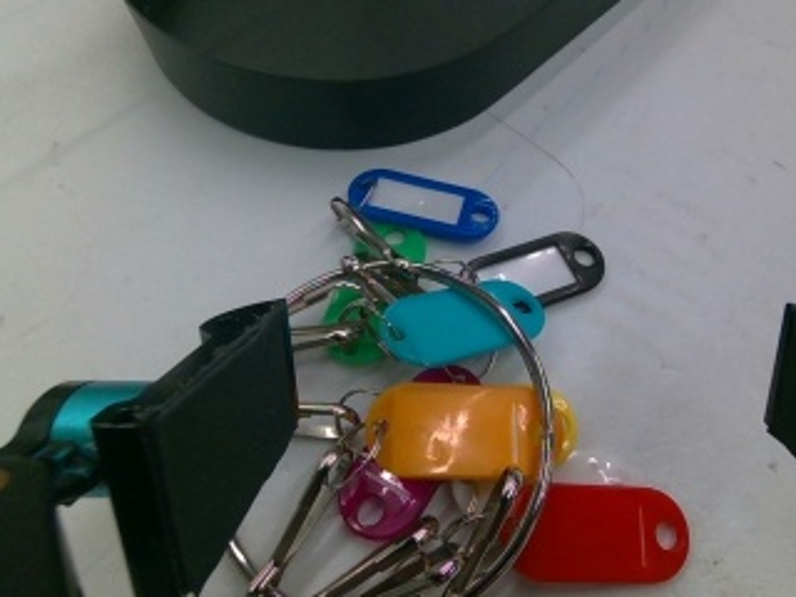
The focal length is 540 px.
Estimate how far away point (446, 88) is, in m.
0.175
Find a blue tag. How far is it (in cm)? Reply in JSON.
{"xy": [431, 205], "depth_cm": 17.4}
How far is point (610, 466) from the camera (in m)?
0.144
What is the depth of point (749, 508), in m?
0.141
